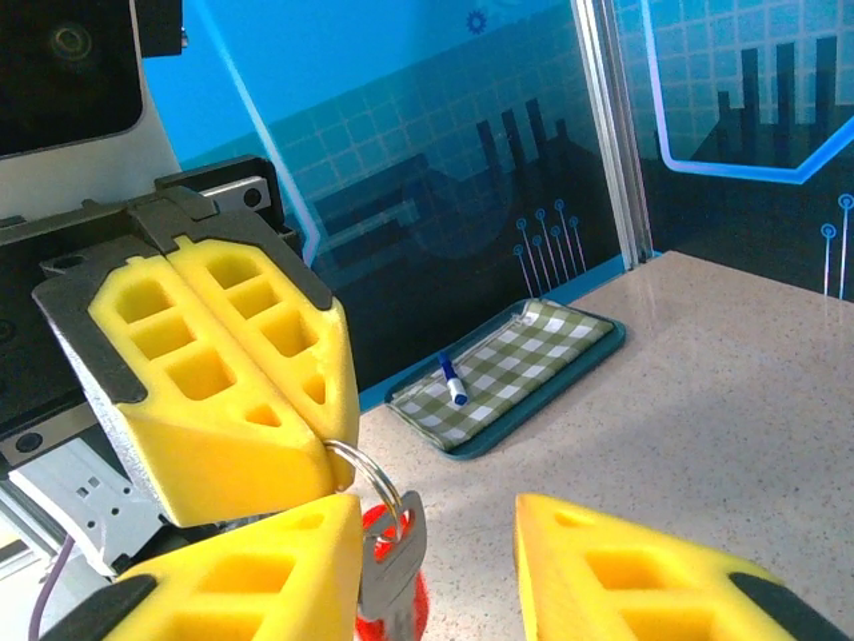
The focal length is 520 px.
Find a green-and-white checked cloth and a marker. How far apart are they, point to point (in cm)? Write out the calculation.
Green-and-white checked cloth: at (499, 370), depth: about 73.0 cm
Marker: at (455, 386), depth: about 70.3 cm
Gap in the image plane: about 6.6 cm
Depth gap = 73.0 - 70.3 = 2.7 cm
Straight-line distance = sqrt(gap in the image plane^2 + depth gap^2) = sqrt(6.6^2 + 2.7^2) = 7.1 cm
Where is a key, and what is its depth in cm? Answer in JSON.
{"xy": [387, 593], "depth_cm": 10.6}
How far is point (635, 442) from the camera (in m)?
0.548
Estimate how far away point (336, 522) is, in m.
0.078
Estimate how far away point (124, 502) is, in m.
0.430
